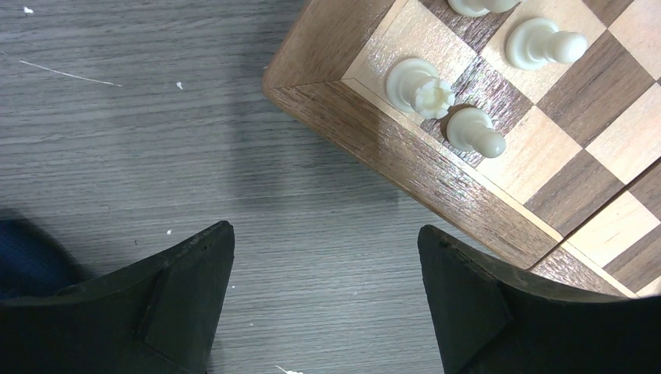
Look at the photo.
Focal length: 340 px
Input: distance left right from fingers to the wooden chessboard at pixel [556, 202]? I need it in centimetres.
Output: 9.7 centimetres to the right
